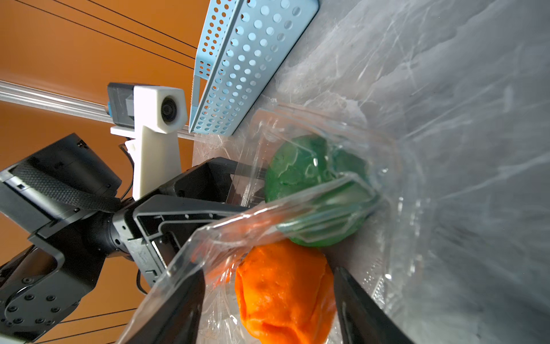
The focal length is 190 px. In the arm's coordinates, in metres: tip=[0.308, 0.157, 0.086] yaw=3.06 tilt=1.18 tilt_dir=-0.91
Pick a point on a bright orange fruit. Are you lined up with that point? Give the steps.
Bright orange fruit: at (283, 294)
Where the gripper would land if lowered vertically: (328, 271)
Error right in the image ≈ -0.008 m
Error up in the image ≈ -0.010 m
Image right, in the arm's axes = (cos(yaw), sin(yaw)) = (cos(3.06), sin(3.06)) = (-0.997, 0.082)
Image up, in the arm's axes = (-sin(yaw), cos(yaw)) = (-0.082, -0.997)
Move = error right × image right + error up × image up = -0.008 × (-0.997, 0.082) + (-0.010) × (-0.082, -0.997) = (0.009, 0.009) m
Goal = tip + move = (0.308, 0.157) + (0.009, 0.009) = (0.317, 0.166) m
Distance to move = √(0.009² + 0.009²) = 0.013 m
Lined up (within 0.02 m)? 0.013 < 0.02, so yes
